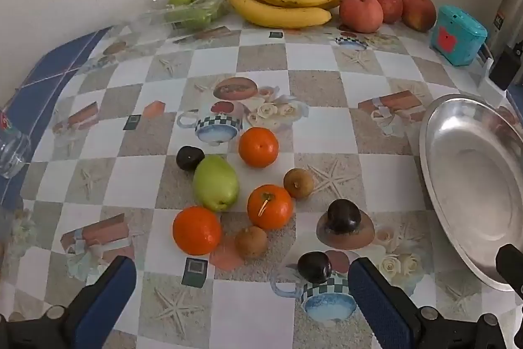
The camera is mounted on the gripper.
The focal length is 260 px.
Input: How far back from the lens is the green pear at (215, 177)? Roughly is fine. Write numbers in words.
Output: Two hundred eleven millimetres.
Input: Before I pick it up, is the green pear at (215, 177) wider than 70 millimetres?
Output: No.
